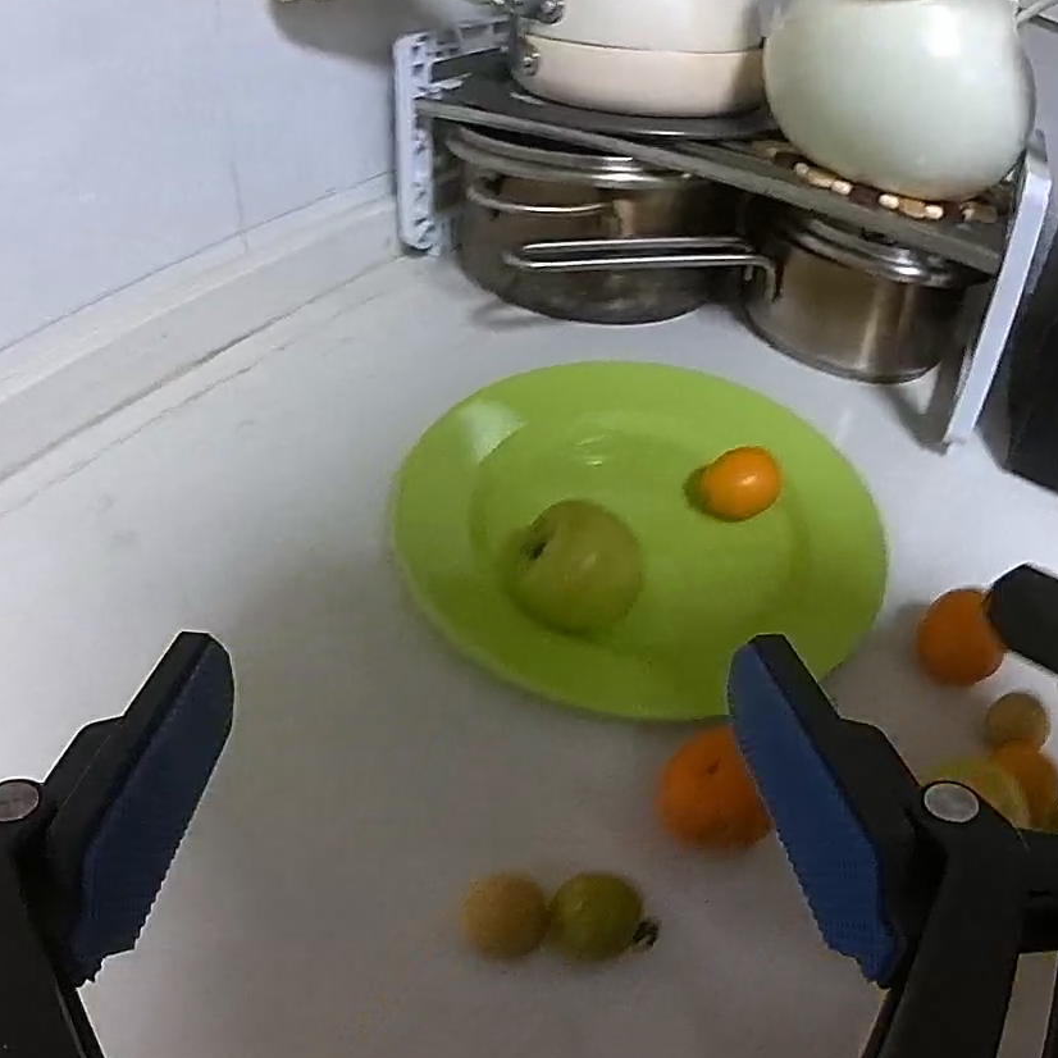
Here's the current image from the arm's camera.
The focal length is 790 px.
1. To centre the large orange located at (x=706, y=801) in the photo, should the large orange located at (x=706, y=801) be slid right or left, as seen from the camera?
left
2. Is the large orange located at (x=706, y=801) lost if only the right half of the frame is kept?
no
3. When a scanner sweeps this picture from top to bottom, does it reach the large orange located at (x=706, y=801) earlier than the green apple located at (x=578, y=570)?
no
4. If this picture were rotated 90 degrees clockwise, which of the large orange located at (x=706, y=801) or the green apple would be further left?
the large orange
5. Which would be harder to squeeze onto a nearly full shelf, the green apple or the green plate located at (x=620, y=437)?
the green plate
6. If a slot were just wide enough for the green plate located at (x=620, y=437) to pass through, could the green apple pass through it too?
yes
